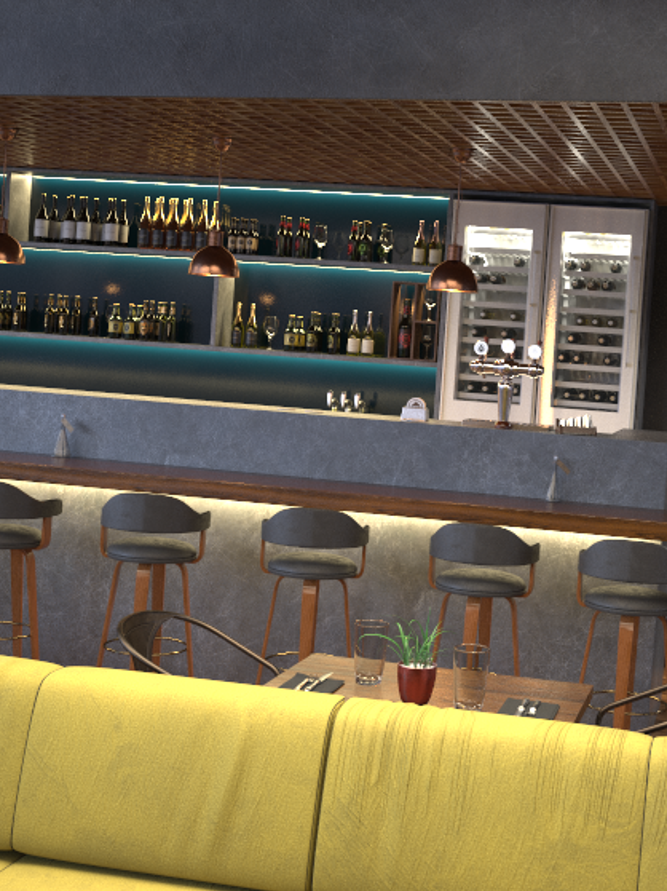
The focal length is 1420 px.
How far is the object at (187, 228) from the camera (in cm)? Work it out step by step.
Endpoints: (189, 198), (188, 251)
True size ≈ 33.1 cm
Size in the image = √((189 − 188)² + (251 − 198)²) = 53 px
Depth = focal length × true size / size in the image = 1420 × 33.1 / 53 = 886.8 cm
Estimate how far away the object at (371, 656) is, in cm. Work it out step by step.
Endpoints: (371, 619), (369, 685)
True size ≈ 19.6 cm
Size in the image = √((371 − 369)² + (685 − 619)²) = 66 px
Depth = focal length × true size / size in the image = 1420 × 19.6 / 66 = 421.7 cm
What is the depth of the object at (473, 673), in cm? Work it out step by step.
Endpoints: (472, 643), (470, 710)
True size ≈ 18.6 cm
Size in the image = √((472 − 470)² + (710 − 643)²) = 67 px
Depth = focal length × true size / size in the image = 1420 × 18.6 / 67 = 394.2 cm
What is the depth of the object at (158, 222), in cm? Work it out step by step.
Endpoints: (159, 196), (158, 249)
True size ≈ 33.2 cm
Size in the image = √((159 − 158)² + (249 − 196)²) = 53 px
Depth = focal length × true size / size in the image = 1420 × 33.2 / 53 = 889.5 cm
